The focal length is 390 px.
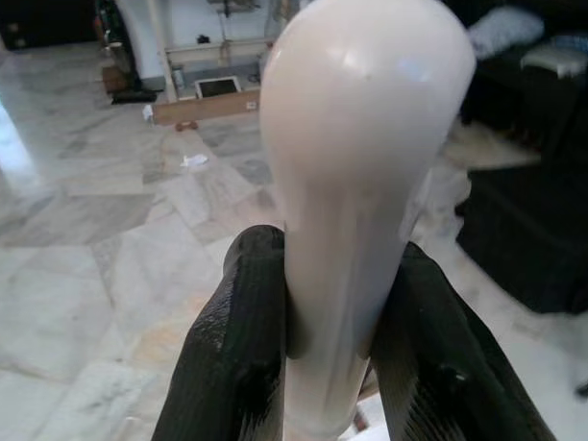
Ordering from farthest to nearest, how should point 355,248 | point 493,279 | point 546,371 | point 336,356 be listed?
point 493,279, point 546,371, point 336,356, point 355,248

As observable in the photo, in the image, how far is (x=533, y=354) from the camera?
901 mm

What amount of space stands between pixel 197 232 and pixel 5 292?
1.857 ft

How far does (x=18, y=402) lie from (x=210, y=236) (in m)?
0.640

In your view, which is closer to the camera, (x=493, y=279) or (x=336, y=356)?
(x=336, y=356)

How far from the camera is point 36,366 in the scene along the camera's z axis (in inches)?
37.29

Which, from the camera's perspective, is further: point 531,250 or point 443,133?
point 531,250

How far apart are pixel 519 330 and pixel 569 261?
21.0 centimetres

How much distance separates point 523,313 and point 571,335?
10.8cm

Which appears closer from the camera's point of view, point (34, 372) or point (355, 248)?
point (355, 248)

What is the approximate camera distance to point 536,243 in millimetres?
897

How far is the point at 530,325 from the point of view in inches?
37.99

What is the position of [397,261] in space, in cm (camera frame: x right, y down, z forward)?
(1.8, 0.7, 6.9)

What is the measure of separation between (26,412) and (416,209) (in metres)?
1.091

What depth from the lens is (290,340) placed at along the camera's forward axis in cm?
8.0

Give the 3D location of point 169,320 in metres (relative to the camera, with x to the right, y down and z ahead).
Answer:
(-0.327, 0.263, 1.035)

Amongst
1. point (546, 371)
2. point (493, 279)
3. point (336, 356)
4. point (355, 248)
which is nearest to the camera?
point (355, 248)

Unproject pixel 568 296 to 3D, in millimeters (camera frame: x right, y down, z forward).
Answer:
(662, 183, 937)

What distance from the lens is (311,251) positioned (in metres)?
0.064

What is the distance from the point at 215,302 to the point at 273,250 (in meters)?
0.015

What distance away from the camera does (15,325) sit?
1044 millimetres

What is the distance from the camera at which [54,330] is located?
3.369 feet

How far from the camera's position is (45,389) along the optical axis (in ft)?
2.968
